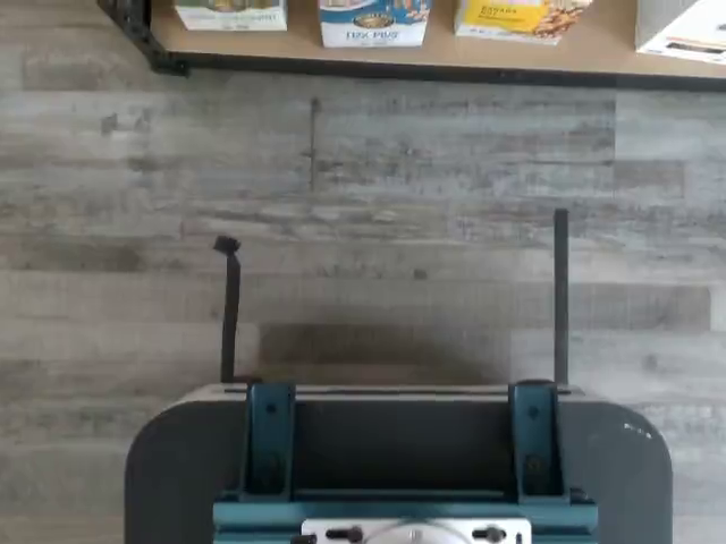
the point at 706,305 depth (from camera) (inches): 38.1
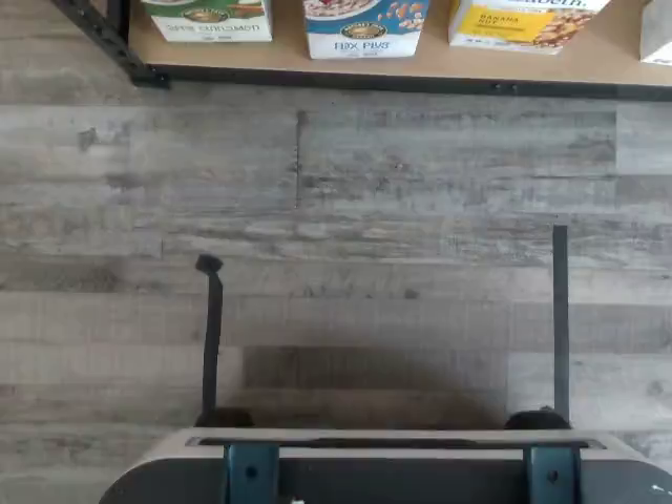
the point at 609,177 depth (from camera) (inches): 33.4
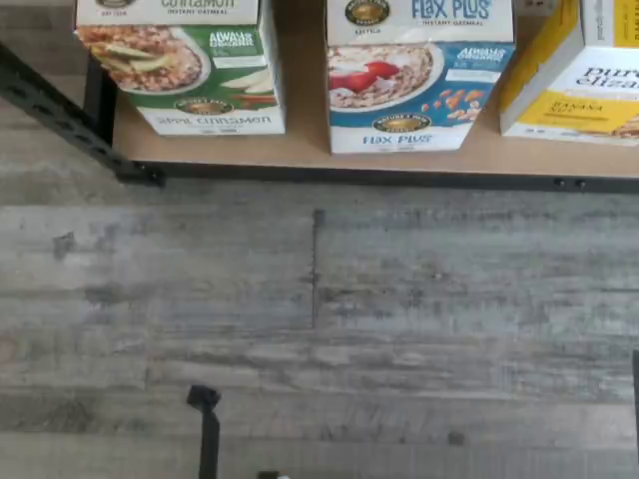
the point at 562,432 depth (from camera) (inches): 25.2
